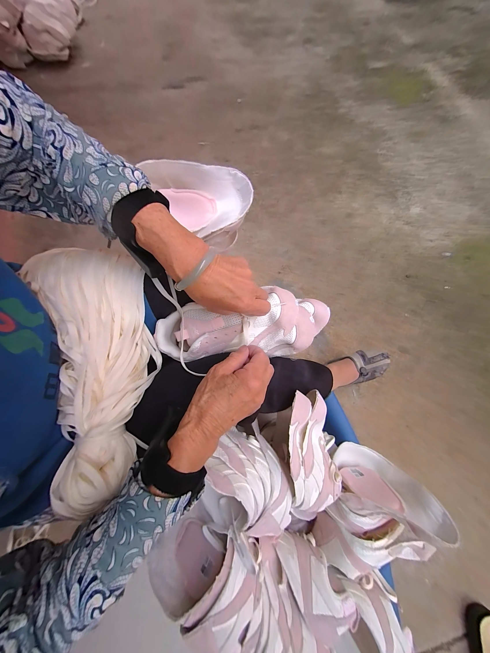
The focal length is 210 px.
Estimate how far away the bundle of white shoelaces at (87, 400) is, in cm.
30.7
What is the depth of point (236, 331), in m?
0.317
